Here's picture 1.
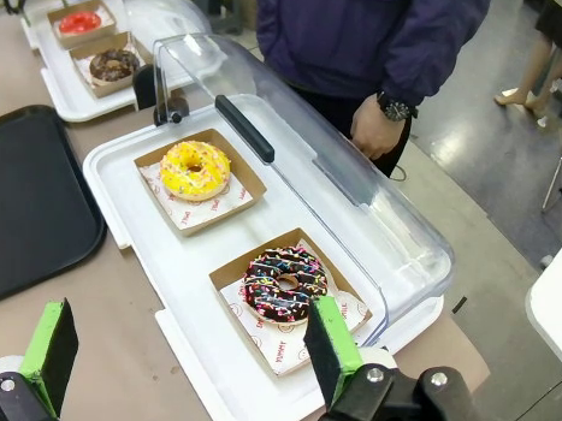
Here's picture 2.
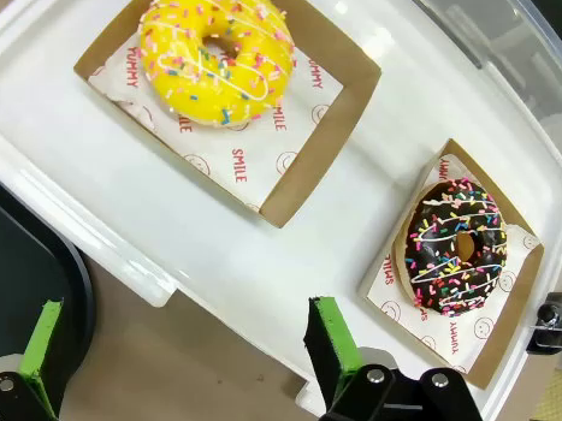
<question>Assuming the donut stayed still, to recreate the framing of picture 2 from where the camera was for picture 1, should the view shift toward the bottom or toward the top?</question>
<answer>Toward the bottom.</answer>
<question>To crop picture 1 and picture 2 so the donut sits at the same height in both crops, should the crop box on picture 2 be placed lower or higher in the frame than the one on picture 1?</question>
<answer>Higher.</answer>
